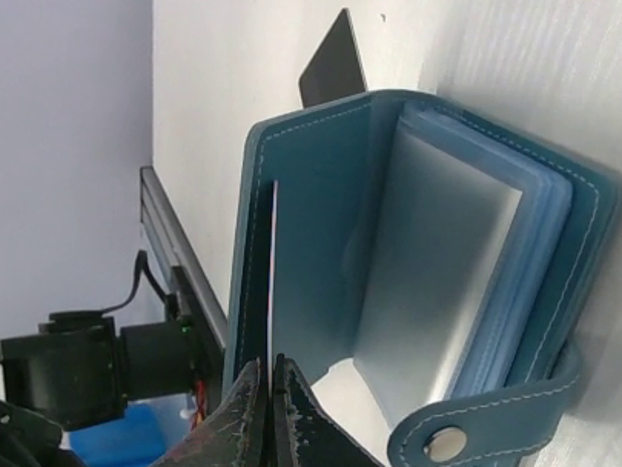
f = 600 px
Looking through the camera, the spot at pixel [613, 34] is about 5.3 in away.
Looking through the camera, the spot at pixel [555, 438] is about 6.1 in away.
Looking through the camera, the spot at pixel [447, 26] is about 7.3 in away.
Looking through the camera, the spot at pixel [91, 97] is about 26.8 in away.
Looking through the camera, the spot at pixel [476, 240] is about 6.0 in away.
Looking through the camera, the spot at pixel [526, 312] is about 5.7 in away.
